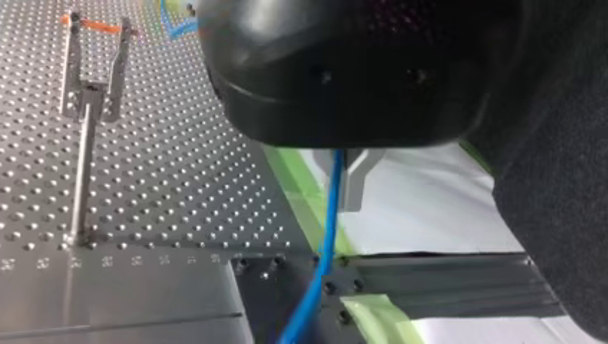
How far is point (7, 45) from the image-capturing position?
499 millimetres

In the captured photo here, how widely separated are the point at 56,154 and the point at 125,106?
0.117m

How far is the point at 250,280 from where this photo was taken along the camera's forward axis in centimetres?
34.4

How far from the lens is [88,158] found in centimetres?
28.3

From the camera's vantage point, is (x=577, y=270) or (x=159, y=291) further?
(x=577, y=270)

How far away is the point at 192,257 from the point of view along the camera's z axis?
34.6cm

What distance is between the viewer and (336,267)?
0.398 m

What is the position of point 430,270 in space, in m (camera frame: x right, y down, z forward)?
(0.127, 0.088, 0.455)

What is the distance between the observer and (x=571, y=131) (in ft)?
1.779

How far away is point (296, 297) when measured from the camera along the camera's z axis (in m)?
0.349

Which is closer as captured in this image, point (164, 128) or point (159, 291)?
point (159, 291)

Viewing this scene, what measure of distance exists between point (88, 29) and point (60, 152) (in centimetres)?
30.4

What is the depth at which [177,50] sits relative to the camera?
66.1 centimetres

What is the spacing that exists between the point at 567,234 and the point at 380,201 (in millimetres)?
219

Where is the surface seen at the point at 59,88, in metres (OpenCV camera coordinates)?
(-0.268, -0.105, 0.471)

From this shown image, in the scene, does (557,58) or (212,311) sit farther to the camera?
(557,58)

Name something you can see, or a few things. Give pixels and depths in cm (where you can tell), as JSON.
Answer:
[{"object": "blue cable", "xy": [326, 237]}, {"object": "forked clip", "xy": [86, 85], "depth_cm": 25.4}]

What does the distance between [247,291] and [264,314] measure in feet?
0.076
